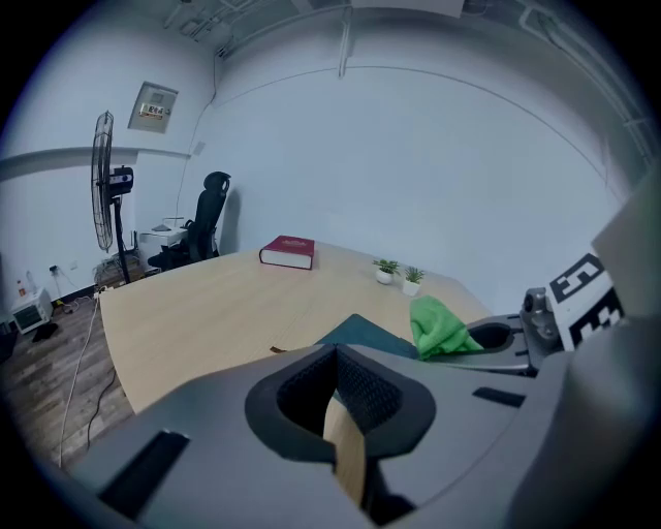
Question: Along the optical axis, what's the offset from the notebook at 356,333 to the red book at 287,251? Reply in plain English.
Answer: The gap is 0.252 meters.

Question: How far does the point at 458,270 lie from the point of view of this shot? Reply in plain English.
Answer: That's 0.817 meters.

Question: What is the distance between the notebook at 356,333 and the point at 394,184, measured point to point? Reply in plain English.
Answer: ~0.896 meters

